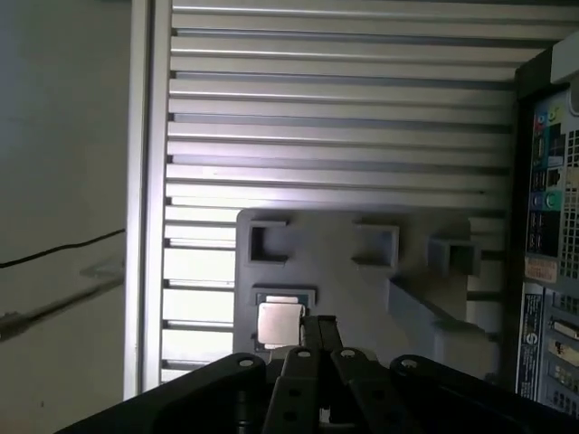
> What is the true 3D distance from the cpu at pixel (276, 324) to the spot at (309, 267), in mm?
~60 mm
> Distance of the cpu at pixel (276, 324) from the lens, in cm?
Around 32.0 cm.
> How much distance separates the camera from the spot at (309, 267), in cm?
33.3 cm.
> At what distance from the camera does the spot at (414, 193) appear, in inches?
Roughly 13.2 in from the viewpoint.
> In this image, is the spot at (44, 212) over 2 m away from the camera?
no
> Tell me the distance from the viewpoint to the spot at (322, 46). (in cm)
33.2 cm, roughly.
